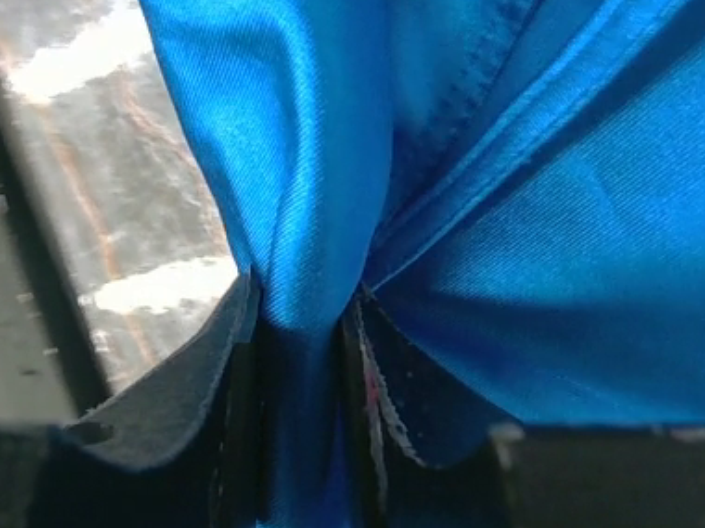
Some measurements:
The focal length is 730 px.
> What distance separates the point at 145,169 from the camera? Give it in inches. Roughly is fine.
7 in
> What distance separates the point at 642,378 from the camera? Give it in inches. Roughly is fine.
5 in
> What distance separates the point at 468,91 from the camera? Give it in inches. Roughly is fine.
5 in
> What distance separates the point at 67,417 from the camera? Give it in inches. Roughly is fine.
9 in
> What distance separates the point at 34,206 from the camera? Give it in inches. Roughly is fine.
8 in
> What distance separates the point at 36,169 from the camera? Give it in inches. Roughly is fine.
8 in
